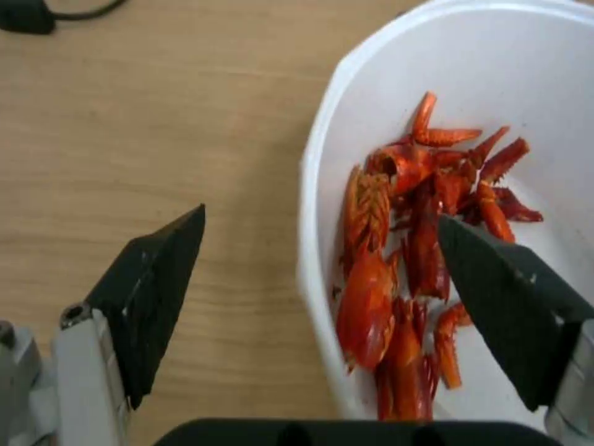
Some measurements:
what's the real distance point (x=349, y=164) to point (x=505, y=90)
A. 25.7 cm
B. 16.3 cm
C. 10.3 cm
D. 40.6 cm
C.
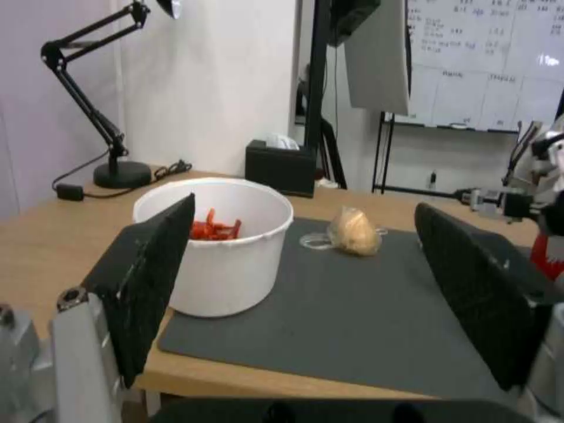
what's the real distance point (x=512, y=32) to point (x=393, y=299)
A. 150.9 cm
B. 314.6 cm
B.
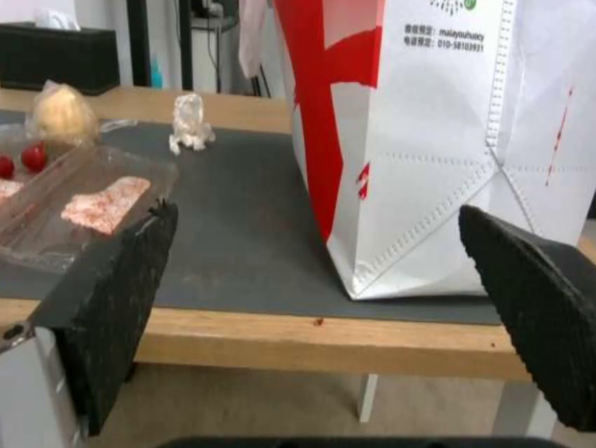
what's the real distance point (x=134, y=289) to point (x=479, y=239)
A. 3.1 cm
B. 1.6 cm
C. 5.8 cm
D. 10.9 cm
D.
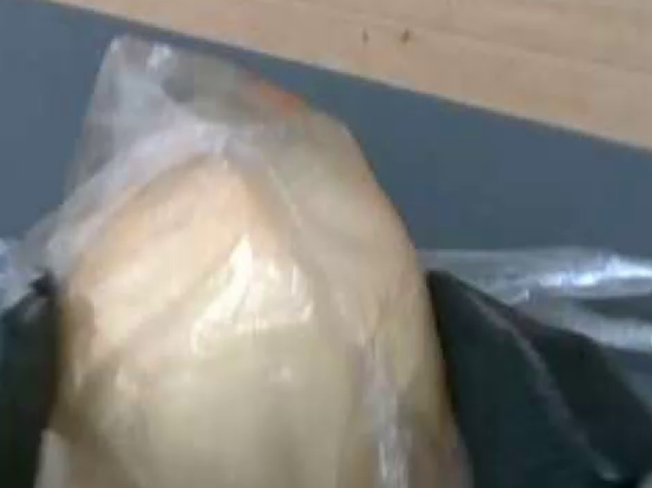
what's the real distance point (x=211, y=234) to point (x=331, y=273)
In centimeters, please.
1.9 cm.
